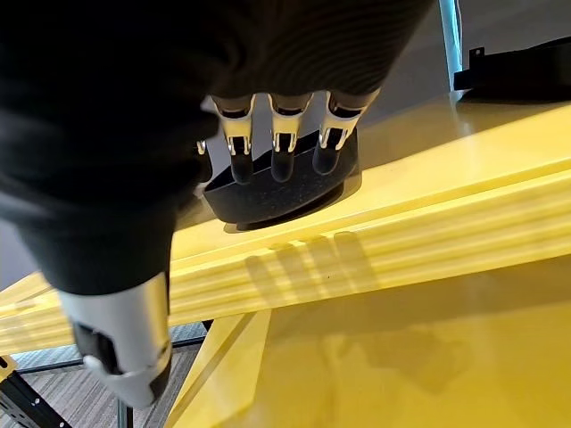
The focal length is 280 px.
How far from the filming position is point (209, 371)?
1.482ft

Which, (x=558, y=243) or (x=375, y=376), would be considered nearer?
(x=558, y=243)

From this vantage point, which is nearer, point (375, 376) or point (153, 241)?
point (153, 241)

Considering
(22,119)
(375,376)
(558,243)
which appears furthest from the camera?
(375,376)

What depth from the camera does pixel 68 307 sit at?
0.07 m

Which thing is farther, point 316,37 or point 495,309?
point 495,309

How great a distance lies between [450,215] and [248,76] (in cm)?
12.6

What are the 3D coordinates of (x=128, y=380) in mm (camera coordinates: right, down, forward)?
(-39, 41, 76)

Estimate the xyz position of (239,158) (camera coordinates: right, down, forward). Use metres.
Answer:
(-0.019, -0.040, 0.159)

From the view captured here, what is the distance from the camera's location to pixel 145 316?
0.07 meters

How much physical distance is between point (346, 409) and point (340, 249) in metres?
0.25

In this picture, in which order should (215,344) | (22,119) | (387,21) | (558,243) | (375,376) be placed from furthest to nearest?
(215,344)
(375,376)
(558,243)
(387,21)
(22,119)

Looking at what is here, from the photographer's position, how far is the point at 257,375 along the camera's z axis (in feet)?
1.35

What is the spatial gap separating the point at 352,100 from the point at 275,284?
12.1 cm

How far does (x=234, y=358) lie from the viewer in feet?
1.50

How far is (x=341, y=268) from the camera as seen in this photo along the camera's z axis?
0.559 ft

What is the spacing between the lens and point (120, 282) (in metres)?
0.06

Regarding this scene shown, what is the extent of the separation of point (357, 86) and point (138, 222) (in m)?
0.07

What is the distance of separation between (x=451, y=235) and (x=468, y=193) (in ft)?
0.08

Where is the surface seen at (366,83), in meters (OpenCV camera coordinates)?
(0.027, -0.041, 0.080)

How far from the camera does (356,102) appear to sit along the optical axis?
0.11m

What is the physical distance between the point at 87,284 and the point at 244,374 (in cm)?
41.6

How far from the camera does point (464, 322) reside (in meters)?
0.36
